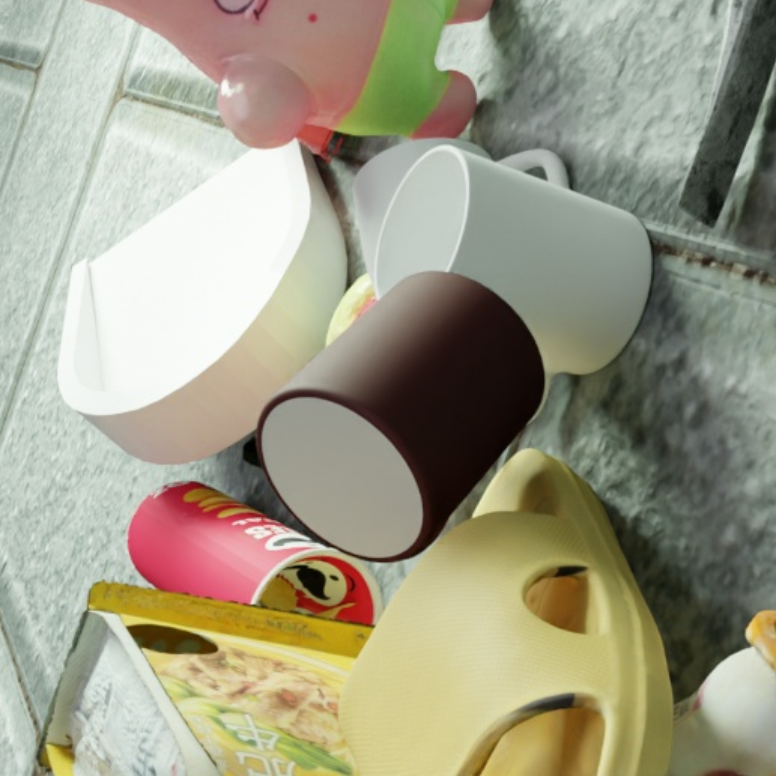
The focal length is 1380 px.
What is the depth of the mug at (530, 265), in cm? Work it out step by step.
Edges: (355, 181), (641, 314)
True span ≈ 13.2 cm
Span in the image = sqrt((641 - 355)^2 + (314 - 181)^2) = 315 px
Distance = focal length * true span / span in the image = 1380 * 13.2 / 315 = 57.8 cm
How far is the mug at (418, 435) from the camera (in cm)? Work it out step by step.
Edges: (301, 525), (519, 316)
True span ≈ 11.1 cm
Span in the image = sqrt((519 - 301)^2 + (525 - 316)^2) = 302 px
Distance = focal length * true span / span in the image = 1380 * 11.1 / 302 = 50.7 cm
